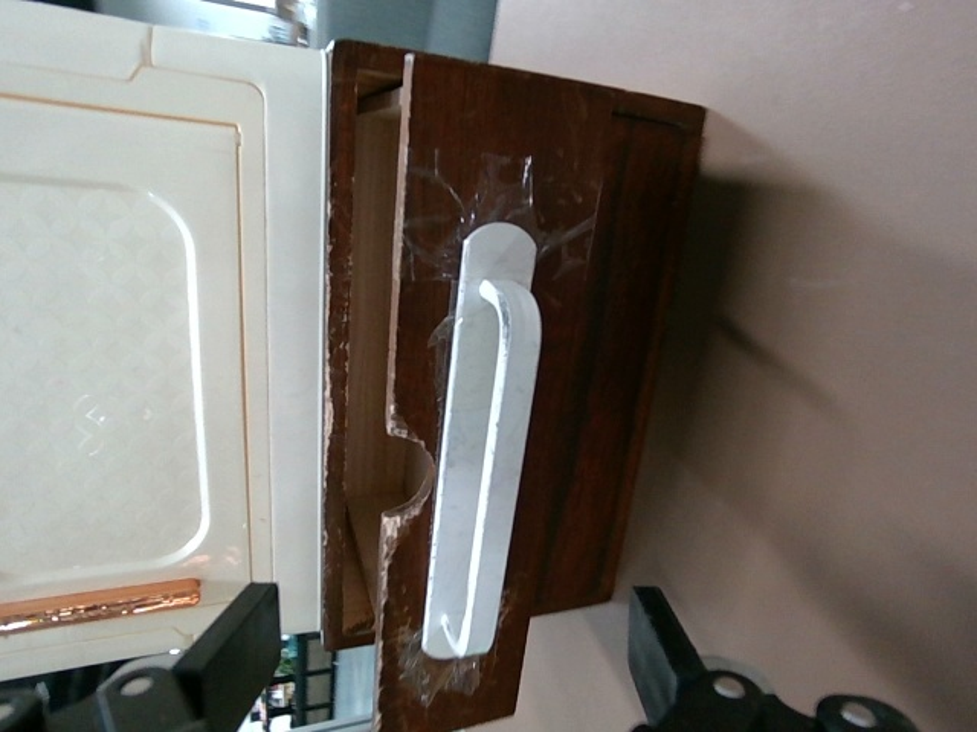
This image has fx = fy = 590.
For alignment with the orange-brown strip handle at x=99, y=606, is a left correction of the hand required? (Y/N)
Y
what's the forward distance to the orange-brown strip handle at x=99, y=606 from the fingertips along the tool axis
Estimated 15.1 centimetres.
